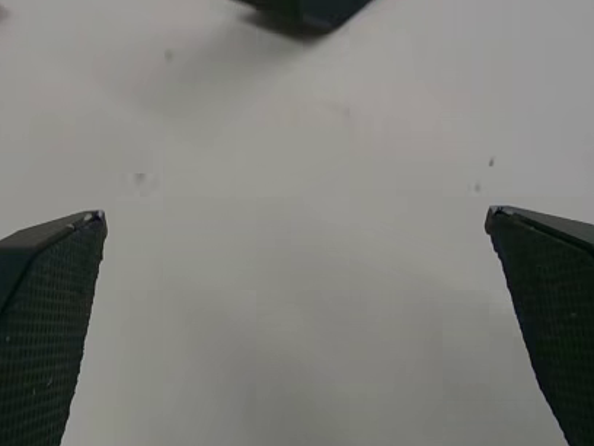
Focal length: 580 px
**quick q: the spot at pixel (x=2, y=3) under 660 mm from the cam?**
Yes.

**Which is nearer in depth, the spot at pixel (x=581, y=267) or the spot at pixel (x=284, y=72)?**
The spot at pixel (x=581, y=267).

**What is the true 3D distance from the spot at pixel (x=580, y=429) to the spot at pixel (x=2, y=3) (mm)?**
442 mm.

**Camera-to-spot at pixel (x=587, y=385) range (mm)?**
79 mm.

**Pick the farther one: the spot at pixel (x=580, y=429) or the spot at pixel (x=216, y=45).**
The spot at pixel (x=216, y=45).

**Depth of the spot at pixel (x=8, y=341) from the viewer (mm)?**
63 mm.

